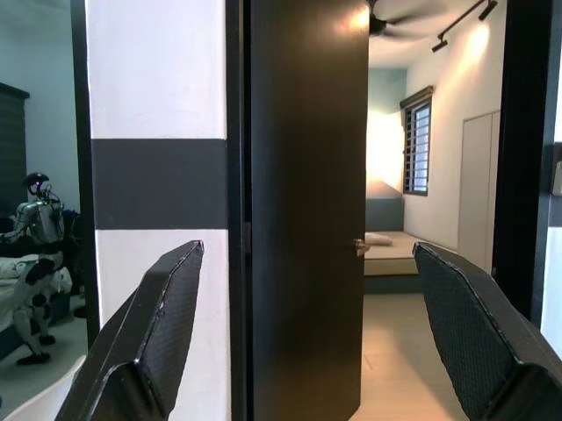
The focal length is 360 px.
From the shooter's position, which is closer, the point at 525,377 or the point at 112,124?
the point at 525,377

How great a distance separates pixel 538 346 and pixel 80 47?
1.043 m

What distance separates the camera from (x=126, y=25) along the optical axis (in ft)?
2.808

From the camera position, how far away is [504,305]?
0.243 ft

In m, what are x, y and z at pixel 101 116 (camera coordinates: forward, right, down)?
(0.870, -0.438, -0.217)

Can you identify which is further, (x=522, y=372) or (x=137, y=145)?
(x=137, y=145)

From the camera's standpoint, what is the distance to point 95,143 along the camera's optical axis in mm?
874

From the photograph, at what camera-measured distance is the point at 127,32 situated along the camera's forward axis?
857 millimetres

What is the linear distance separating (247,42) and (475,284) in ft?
3.269

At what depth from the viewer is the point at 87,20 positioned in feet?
2.794

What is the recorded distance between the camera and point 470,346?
78 millimetres

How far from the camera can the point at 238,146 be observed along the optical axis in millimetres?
911

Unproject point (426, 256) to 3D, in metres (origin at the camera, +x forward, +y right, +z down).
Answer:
(0.097, 0.041, 0.015)

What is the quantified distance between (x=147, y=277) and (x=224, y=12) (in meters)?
0.943

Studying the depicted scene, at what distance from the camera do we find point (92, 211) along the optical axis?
2.907ft

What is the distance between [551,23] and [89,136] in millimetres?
1185

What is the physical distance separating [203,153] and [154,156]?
0.398 ft

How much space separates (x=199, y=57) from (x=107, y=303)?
2.195 feet

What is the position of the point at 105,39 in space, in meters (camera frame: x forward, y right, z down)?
(0.856, -0.420, -0.401)

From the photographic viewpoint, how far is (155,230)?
35.14 inches
